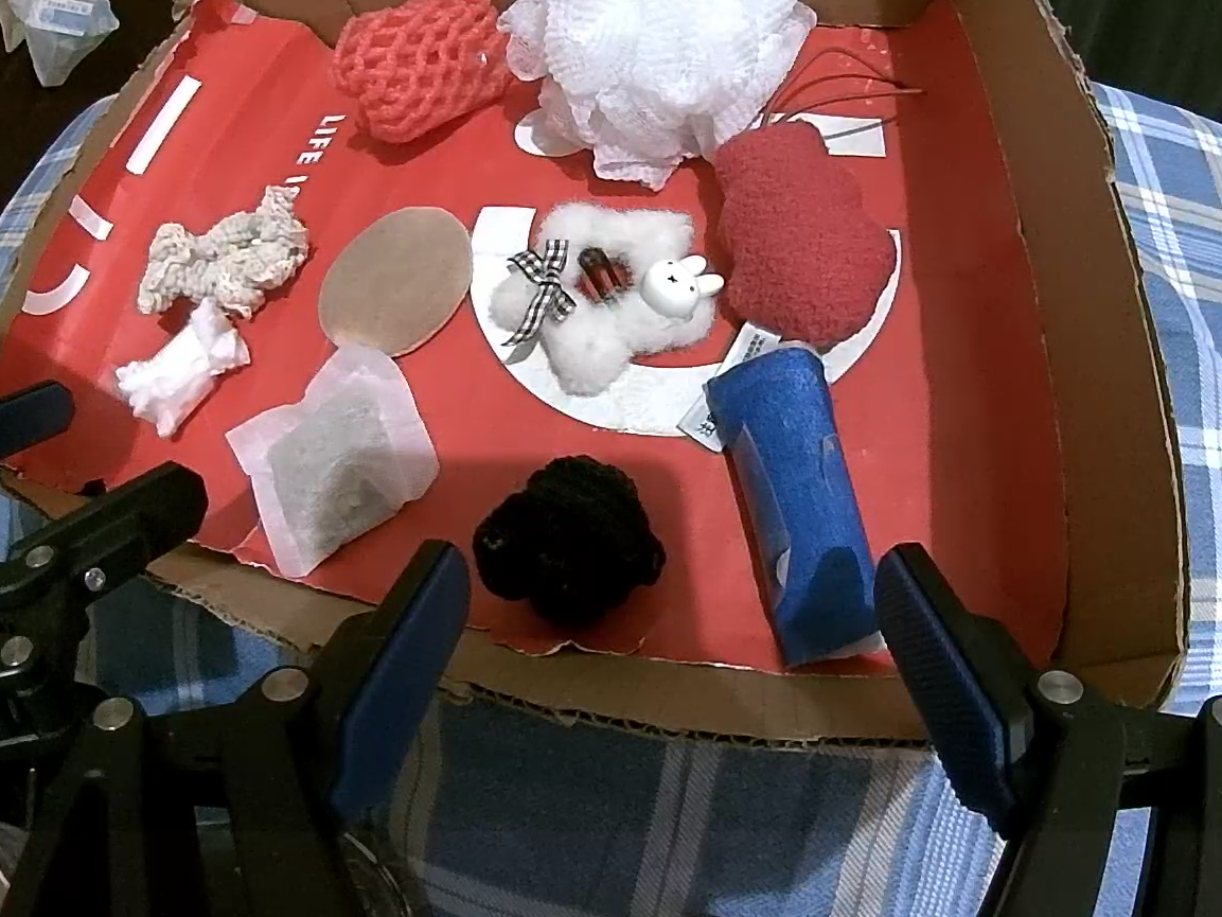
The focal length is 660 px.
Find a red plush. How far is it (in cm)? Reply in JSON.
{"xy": [801, 240], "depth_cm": 16.3}
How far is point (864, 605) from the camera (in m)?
0.131
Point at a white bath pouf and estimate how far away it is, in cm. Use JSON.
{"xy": [663, 43], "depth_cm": 17.2}
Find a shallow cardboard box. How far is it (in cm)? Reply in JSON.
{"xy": [1109, 298], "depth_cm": 10.6}
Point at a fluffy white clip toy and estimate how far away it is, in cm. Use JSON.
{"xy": [611, 309], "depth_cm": 17.4}
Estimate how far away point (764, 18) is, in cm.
18.0
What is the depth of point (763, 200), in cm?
17.1
